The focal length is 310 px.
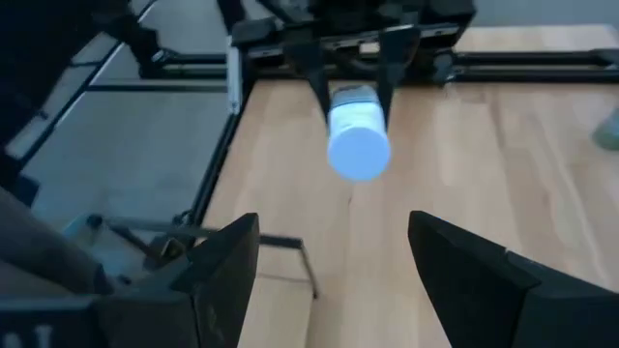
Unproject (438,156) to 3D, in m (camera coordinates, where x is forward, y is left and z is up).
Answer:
(0.530, -0.219, 0.030)

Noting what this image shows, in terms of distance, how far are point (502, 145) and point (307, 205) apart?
348mm

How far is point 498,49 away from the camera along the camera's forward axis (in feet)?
2.187

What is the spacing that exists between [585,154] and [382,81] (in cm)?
46.2

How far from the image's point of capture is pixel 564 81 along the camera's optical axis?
0.590 m

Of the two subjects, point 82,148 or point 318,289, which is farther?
point 82,148

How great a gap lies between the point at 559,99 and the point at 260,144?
0.562m

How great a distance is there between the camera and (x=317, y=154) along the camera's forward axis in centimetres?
56.5

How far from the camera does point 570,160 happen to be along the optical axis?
0.495 metres

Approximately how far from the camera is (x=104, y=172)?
55.06 inches

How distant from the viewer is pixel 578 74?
22.90 inches

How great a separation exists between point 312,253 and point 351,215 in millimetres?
85

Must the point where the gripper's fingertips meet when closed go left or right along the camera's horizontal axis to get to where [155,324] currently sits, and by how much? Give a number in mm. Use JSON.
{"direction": "left", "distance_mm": 35}

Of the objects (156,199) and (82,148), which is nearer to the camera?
(156,199)

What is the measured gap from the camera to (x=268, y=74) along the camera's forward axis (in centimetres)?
69.9

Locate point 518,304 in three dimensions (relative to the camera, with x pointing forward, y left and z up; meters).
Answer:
(0.057, -0.039, -0.024)

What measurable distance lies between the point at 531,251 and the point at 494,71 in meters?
0.371

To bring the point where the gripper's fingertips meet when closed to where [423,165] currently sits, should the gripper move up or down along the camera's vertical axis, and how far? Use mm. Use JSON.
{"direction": "up", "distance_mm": 31}

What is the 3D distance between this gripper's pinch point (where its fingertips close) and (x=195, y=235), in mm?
224

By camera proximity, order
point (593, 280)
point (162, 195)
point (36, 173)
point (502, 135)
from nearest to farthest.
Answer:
point (593, 280) < point (502, 135) < point (162, 195) < point (36, 173)

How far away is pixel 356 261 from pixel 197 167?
1.044 m

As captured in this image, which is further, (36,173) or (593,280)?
(36,173)

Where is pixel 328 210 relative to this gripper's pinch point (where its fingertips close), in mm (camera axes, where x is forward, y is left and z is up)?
(387, -19, -40)

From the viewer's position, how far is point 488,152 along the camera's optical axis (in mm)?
523

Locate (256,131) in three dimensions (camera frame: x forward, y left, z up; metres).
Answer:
(0.616, 0.105, 0.082)

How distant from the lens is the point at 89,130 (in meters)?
1.579

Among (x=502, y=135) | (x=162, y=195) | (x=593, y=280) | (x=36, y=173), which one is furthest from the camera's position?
(x=36, y=173)
